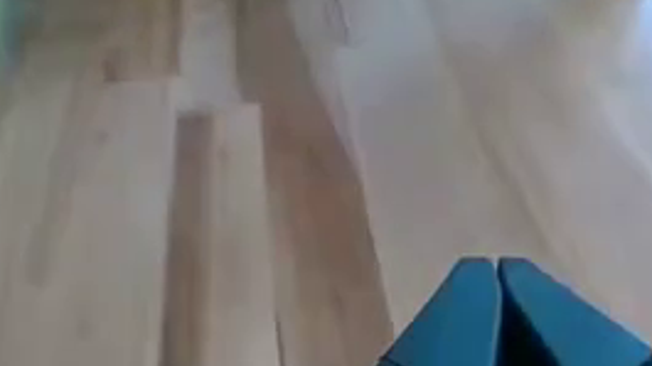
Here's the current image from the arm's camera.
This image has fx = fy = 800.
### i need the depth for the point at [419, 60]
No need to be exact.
Approximately 461 mm.

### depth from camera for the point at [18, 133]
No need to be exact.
Approximately 433 mm.

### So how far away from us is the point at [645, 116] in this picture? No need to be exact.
Approximately 400 mm.

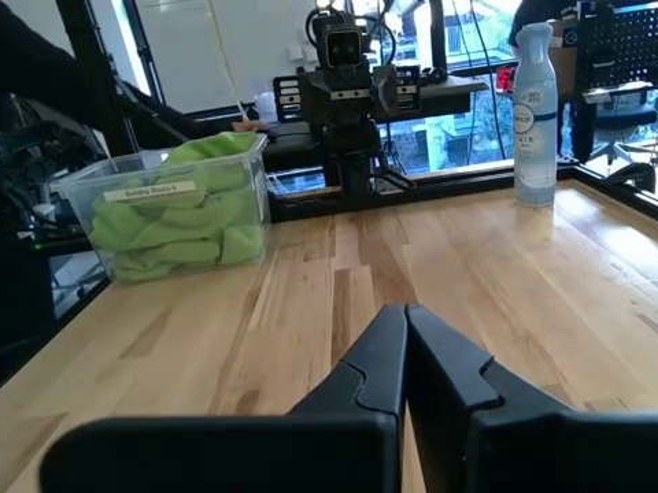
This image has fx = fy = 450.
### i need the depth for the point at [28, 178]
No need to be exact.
Approximately 808 mm.

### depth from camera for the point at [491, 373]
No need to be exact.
Approximately 68 mm.

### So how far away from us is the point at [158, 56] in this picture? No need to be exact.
Approximately 3295 mm.

